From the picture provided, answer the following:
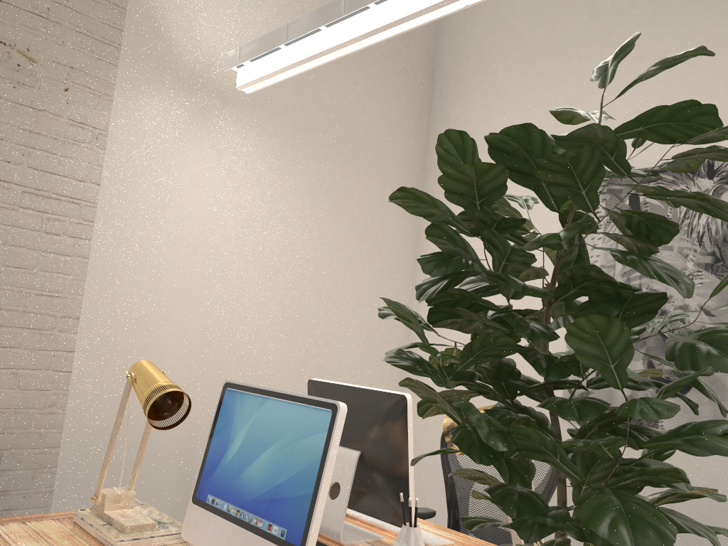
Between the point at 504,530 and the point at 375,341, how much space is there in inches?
55.0

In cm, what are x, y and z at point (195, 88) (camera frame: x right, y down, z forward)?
(-78, -89, 290)

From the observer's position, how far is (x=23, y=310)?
7.86 feet

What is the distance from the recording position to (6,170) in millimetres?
2357

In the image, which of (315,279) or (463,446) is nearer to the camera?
(463,446)

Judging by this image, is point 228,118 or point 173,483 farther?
point 228,118

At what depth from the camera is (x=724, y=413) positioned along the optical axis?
0.73m

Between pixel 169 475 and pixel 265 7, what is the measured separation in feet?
7.57

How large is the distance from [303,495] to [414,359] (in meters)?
0.73

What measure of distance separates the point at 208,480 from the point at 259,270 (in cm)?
162

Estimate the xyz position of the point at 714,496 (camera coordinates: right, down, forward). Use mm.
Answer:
(414, 252, 744)

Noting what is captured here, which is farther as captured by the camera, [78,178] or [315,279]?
[315,279]

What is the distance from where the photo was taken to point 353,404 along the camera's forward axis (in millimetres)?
2073

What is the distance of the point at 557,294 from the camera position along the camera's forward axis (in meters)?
0.78

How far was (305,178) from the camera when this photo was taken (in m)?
3.35

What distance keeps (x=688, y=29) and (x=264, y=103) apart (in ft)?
6.72

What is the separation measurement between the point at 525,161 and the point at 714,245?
228 centimetres

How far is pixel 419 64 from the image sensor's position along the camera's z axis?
13.1ft

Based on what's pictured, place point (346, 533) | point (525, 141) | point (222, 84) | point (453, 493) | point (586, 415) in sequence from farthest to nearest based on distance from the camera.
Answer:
point (222, 84)
point (453, 493)
point (346, 533)
point (525, 141)
point (586, 415)

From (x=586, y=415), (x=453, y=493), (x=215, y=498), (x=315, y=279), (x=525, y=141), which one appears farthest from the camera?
(x=315, y=279)

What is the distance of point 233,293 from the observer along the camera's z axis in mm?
3037

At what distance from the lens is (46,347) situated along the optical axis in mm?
2451

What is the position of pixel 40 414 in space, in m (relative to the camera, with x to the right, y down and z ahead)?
(-1.25, 0.51, 2.43)
